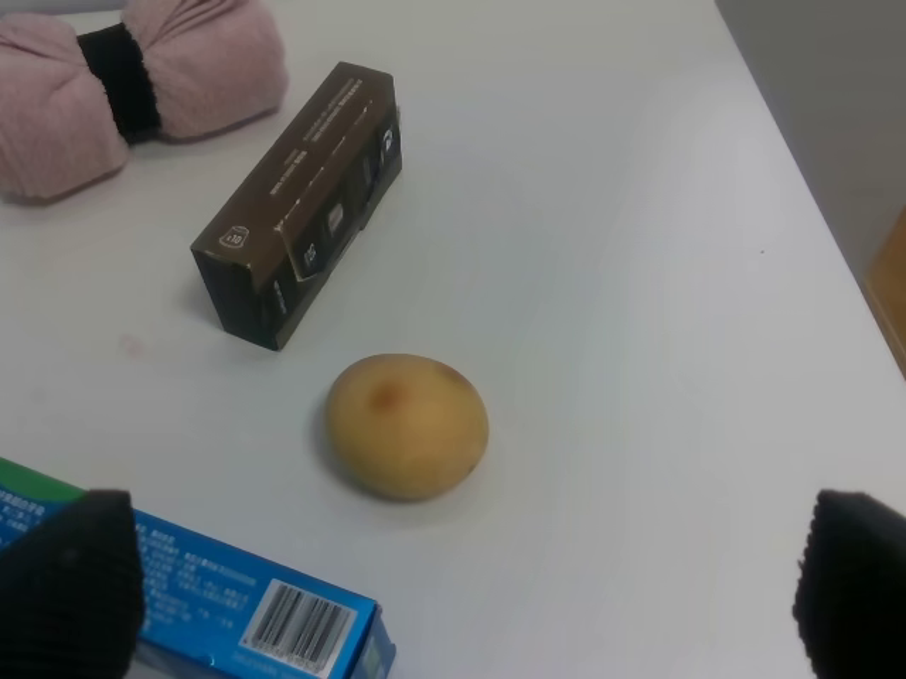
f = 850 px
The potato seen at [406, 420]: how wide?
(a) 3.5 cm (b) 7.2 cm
b
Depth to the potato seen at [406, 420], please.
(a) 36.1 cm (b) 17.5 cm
a
